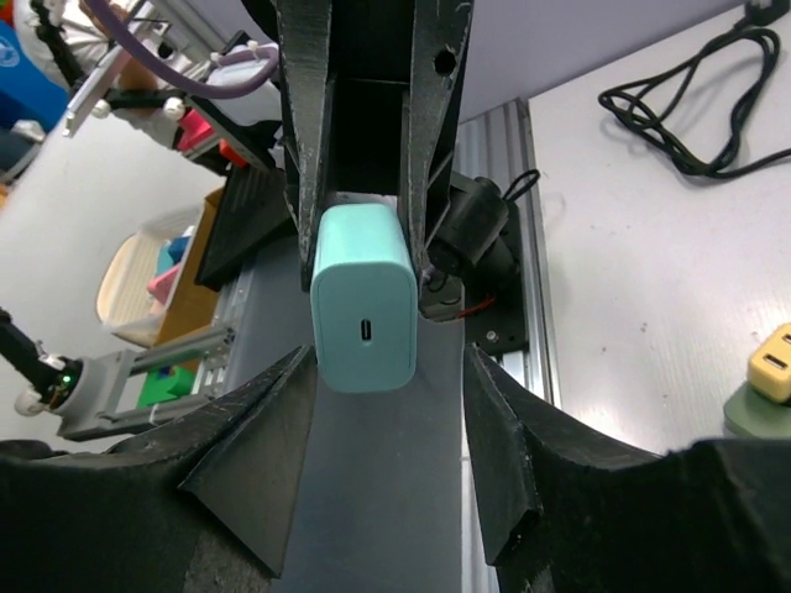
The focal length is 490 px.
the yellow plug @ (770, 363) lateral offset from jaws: right 24.4 centimetres
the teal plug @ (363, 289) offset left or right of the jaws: left 0.6 centimetres
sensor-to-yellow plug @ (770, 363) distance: 31.3 centimetres
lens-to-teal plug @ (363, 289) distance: 13.0 centimetres
